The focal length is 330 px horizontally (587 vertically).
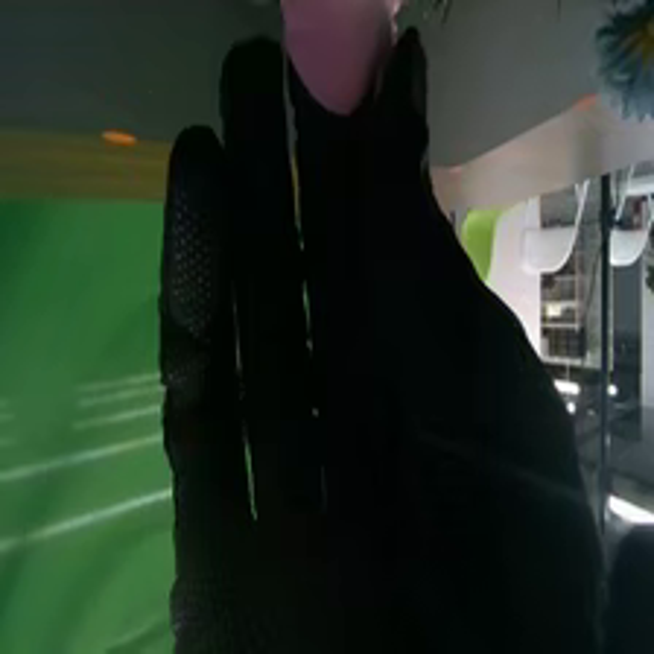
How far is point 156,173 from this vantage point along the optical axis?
0.274 meters

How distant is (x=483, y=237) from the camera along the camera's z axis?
2905mm

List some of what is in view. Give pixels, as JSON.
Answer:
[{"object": "pink flower", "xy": [340, 51]}]
